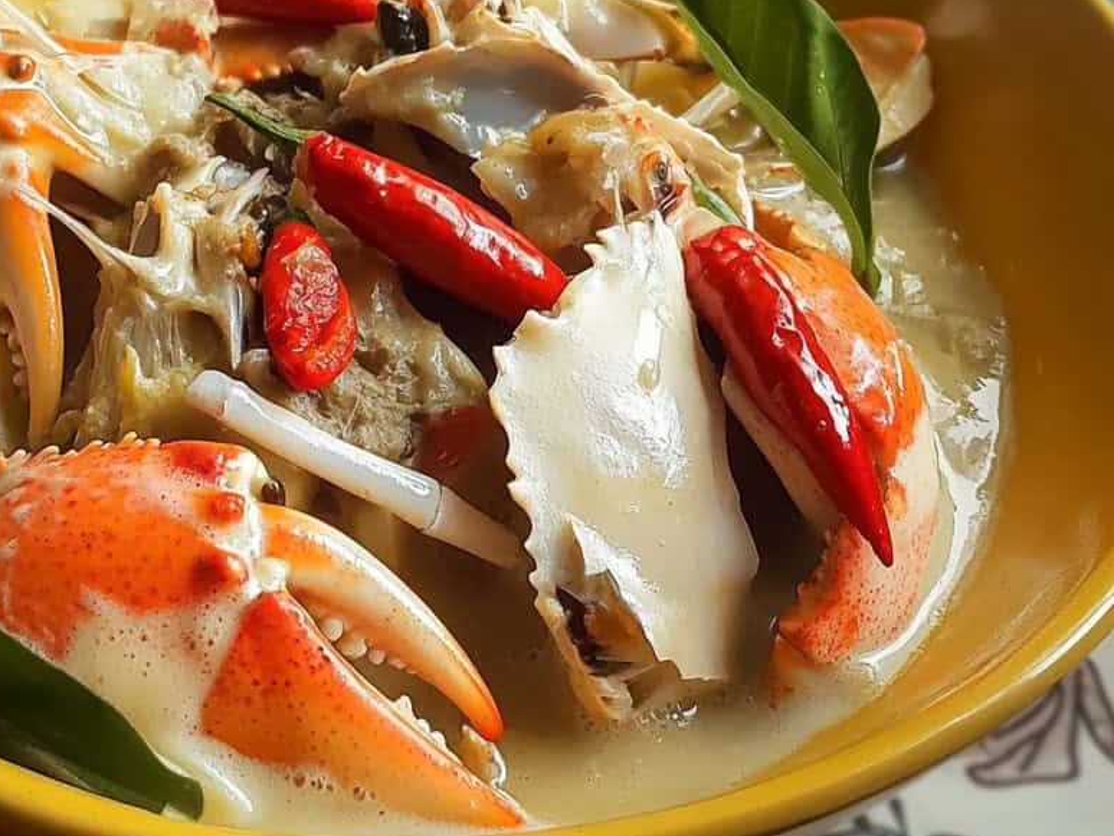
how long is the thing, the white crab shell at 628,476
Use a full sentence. The object referred to as the white crab shell at 628,476 is roughly 6.1 centimetres long.
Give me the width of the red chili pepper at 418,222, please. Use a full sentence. The true width of the red chili pepper at 418,222 is 1.2 centimetres.
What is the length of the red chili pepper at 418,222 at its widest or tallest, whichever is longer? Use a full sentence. A ruler laid along the red chili pepper at 418,222 would read about 5.4 centimetres.
